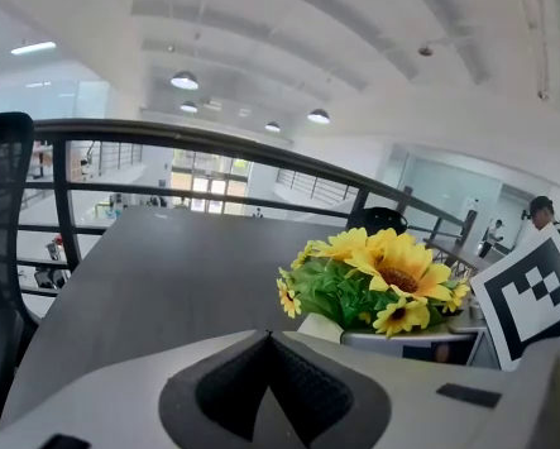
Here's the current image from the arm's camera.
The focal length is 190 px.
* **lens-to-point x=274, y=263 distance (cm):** 42
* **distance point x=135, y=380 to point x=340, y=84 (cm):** 616
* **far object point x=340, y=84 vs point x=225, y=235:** point x=340, y=84
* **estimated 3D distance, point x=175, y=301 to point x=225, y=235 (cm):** 26
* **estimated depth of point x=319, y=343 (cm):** 9
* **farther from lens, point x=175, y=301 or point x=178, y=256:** point x=178, y=256
